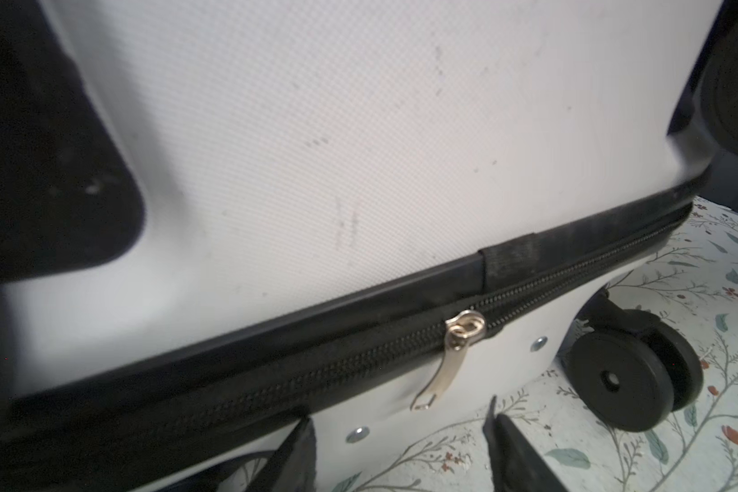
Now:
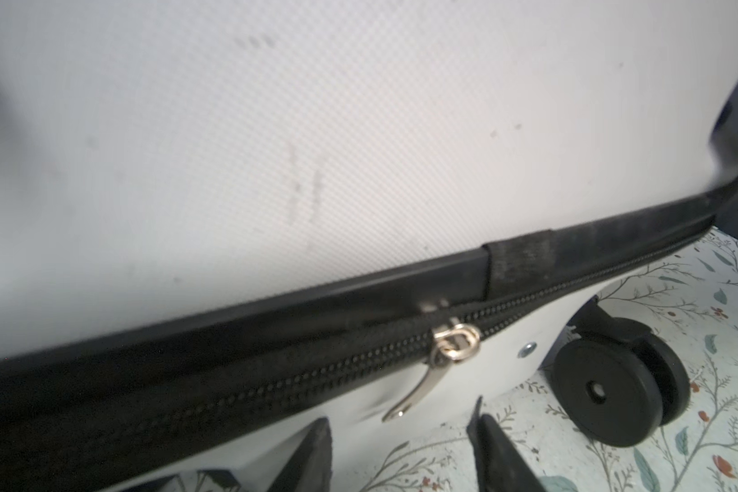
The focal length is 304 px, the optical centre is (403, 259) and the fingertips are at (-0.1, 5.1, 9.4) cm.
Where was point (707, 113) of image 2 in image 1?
[660, 120]
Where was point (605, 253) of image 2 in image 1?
[583, 247]
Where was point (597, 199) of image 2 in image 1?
[573, 204]
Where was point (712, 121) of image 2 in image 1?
[665, 126]
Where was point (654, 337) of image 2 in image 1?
[663, 325]
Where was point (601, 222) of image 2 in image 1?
[577, 222]
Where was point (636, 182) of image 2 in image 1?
[605, 186]
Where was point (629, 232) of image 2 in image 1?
[603, 228]
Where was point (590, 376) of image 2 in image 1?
[604, 366]
